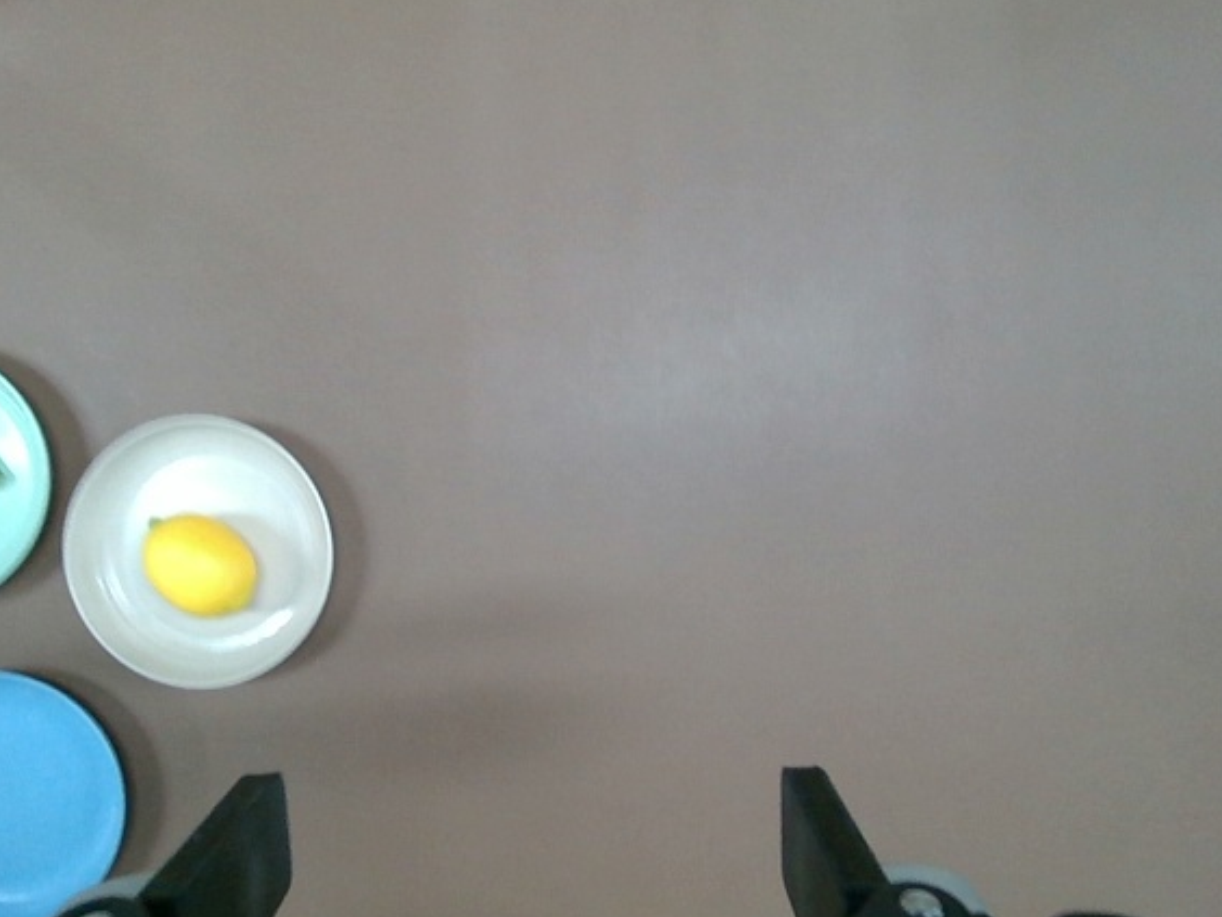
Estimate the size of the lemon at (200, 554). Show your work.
Physical span ~ 6.8 cm
Edge pixels: (200, 517), (200, 614)
Span in the image = 614 - 517 = 97 px
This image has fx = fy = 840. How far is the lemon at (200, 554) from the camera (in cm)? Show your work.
Depth = focal length * physical span / span in the image = 840 * 6.8 / 97 = 58.9 cm
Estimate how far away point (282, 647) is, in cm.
61.5
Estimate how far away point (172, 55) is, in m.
0.628
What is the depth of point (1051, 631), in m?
0.629
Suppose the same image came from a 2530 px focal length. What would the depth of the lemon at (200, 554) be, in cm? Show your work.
Depth = focal length * physical span / span in the image = 2530 * 6.8 / 97 = 177.4 cm
